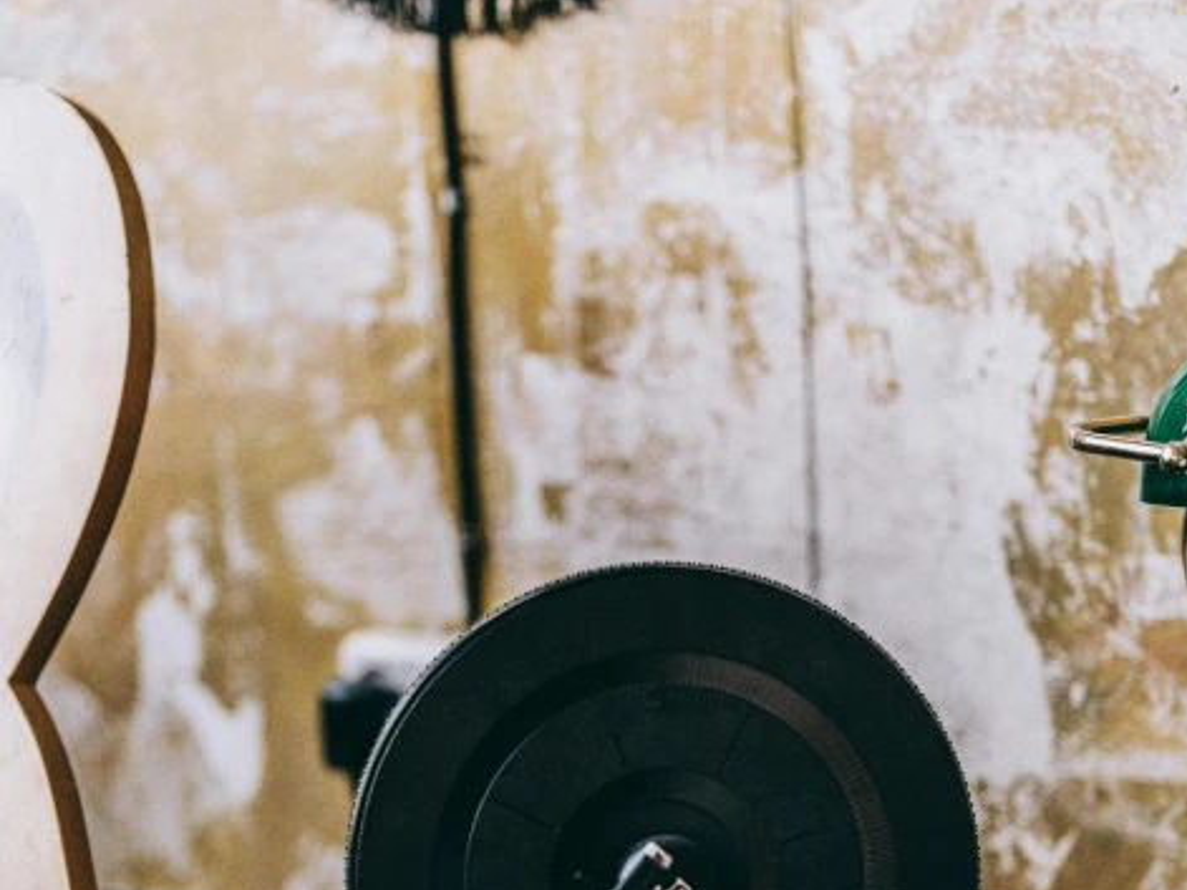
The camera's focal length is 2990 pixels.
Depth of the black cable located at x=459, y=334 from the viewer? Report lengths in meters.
1.691 meters
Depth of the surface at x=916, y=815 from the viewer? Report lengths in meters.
1.332 meters
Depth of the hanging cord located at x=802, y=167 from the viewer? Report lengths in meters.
1.590 meters
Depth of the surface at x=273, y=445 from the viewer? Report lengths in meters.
1.758 meters
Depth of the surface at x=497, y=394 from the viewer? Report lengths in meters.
1.690 meters
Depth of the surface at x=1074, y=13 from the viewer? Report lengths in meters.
1.523 meters
